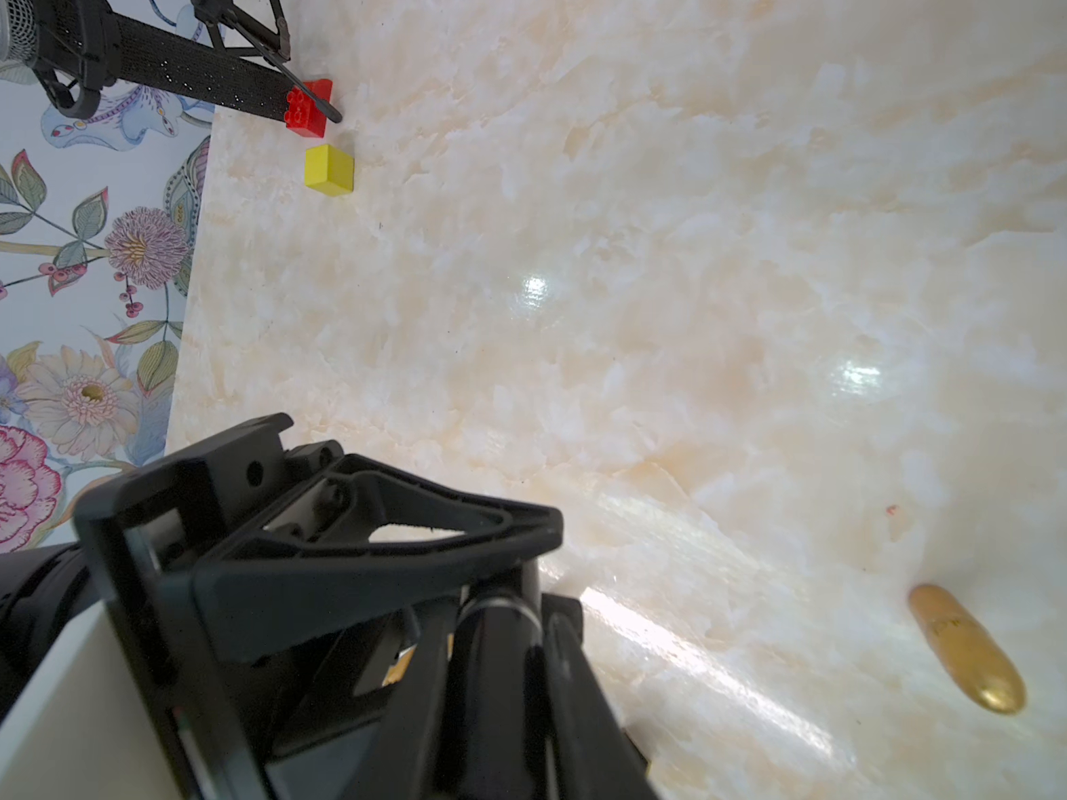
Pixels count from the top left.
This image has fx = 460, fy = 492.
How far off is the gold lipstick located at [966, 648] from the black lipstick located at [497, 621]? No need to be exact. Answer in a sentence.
That's roughly 0.19 metres.
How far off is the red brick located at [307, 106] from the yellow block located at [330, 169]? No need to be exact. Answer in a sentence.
That's roughly 0.07 metres.
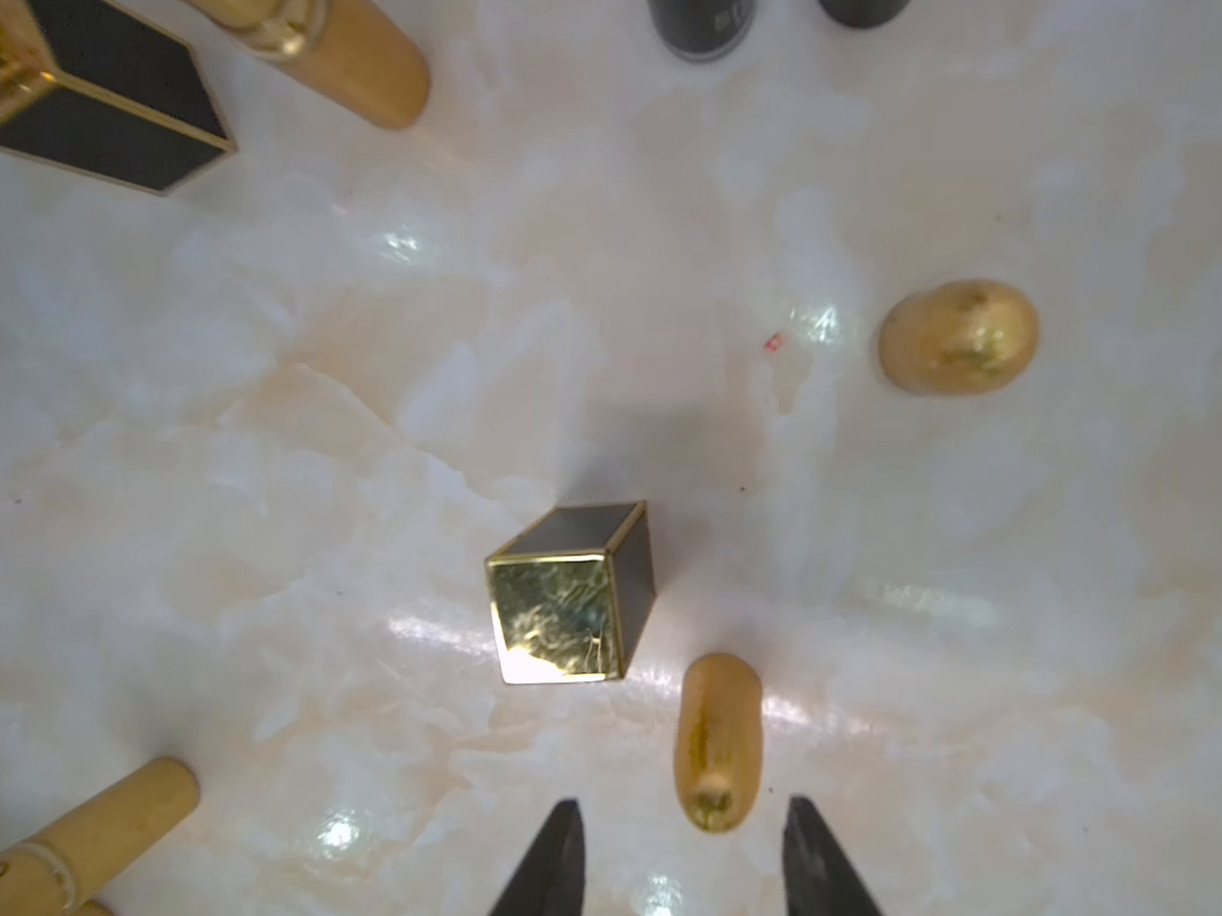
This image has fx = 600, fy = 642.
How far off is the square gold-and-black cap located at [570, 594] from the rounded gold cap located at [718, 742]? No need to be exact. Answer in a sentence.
That's roughly 0.04 metres.
